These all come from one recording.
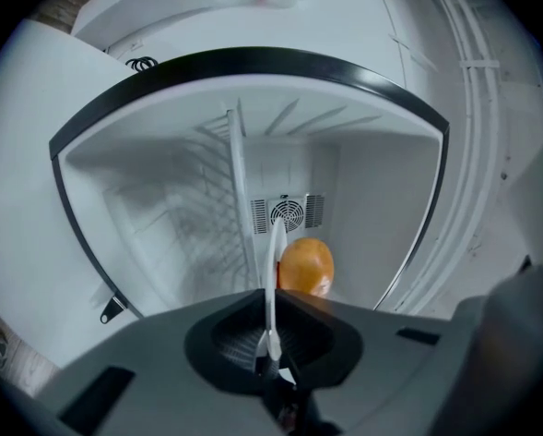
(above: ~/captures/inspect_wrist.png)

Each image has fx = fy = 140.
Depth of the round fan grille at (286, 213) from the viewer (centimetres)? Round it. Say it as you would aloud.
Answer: Thirty-three centimetres.
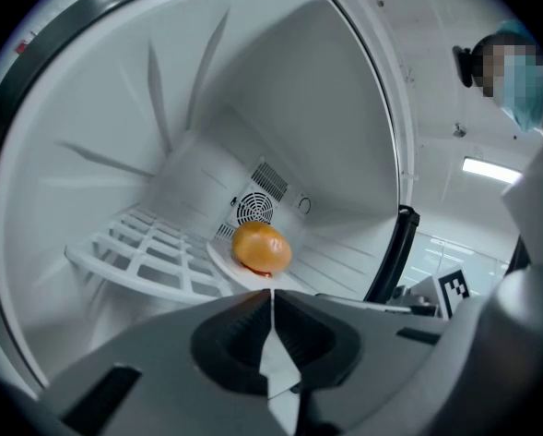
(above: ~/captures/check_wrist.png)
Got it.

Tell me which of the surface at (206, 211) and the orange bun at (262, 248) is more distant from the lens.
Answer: The surface at (206, 211).
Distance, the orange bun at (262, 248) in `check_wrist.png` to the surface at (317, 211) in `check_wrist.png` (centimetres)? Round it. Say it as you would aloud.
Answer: Twenty-eight centimetres.
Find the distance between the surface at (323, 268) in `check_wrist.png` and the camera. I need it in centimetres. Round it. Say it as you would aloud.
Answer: Thirty-one centimetres.
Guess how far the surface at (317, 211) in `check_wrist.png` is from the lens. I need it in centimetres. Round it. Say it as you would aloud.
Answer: Thirty-nine centimetres.
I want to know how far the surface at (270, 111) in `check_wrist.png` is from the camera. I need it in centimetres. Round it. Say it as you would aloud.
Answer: Nineteen centimetres.
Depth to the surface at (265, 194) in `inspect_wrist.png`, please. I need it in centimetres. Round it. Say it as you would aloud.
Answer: Thirty-one centimetres.
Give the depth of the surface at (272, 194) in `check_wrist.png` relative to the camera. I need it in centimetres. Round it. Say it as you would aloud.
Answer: Thirty centimetres.
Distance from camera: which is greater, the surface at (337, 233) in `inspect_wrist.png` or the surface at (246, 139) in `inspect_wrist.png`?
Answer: The surface at (337, 233) in `inspect_wrist.png`.
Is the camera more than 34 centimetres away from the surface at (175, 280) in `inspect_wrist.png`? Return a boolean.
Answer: False
